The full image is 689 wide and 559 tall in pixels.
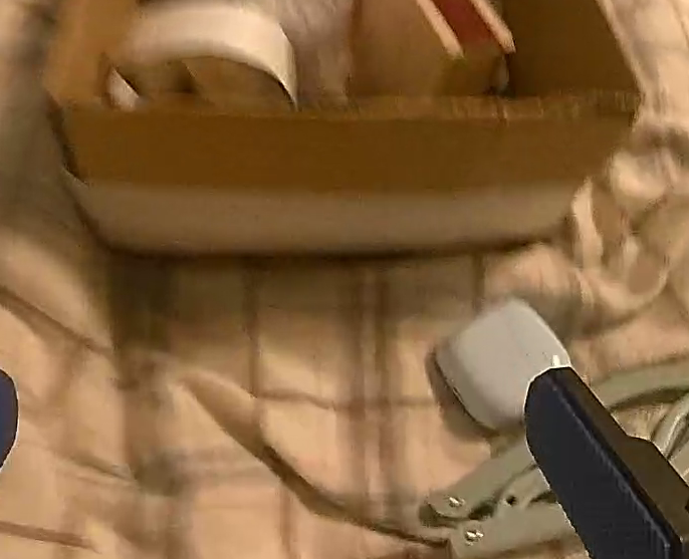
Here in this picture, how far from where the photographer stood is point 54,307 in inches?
8.32

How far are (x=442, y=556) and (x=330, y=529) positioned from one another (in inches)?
1.69

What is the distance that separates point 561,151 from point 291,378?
0.449 feet

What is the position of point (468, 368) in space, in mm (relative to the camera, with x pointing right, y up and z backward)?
(50, -36, -244)

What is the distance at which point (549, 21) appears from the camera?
271 millimetres

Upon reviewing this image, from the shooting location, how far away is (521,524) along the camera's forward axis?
20.3 centimetres

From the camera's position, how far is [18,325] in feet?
0.672

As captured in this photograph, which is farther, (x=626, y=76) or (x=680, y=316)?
(x=680, y=316)

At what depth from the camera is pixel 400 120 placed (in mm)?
195

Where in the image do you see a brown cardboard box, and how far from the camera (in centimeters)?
(345,142), 20.1 centimeters

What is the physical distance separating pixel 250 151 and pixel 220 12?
70 mm

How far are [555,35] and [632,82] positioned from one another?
6.8 cm

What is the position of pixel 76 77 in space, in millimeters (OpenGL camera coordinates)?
(-96, 72, -200)

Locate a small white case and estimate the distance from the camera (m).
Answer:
(495, 357), 0.245 m

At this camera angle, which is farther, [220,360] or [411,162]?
[220,360]

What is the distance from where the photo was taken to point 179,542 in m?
0.200

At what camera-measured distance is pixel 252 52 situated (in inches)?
8.85

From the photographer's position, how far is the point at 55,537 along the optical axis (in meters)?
0.172

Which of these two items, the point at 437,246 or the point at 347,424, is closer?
the point at 347,424
